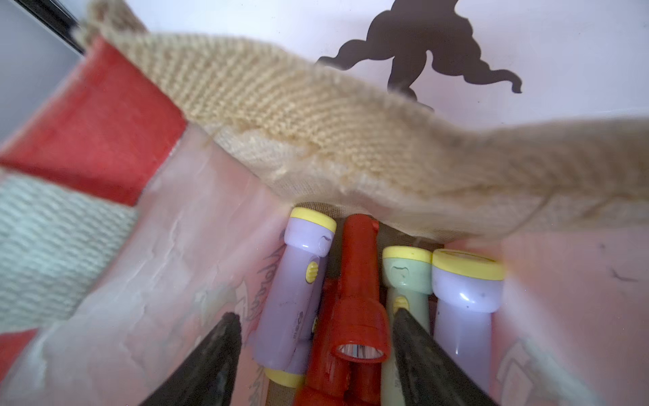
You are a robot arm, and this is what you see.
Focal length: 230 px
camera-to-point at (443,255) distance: 171 mm.
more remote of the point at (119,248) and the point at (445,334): The point at (445,334).
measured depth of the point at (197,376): 65 mm.
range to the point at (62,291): 69 mm.
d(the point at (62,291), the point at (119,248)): 17 mm.
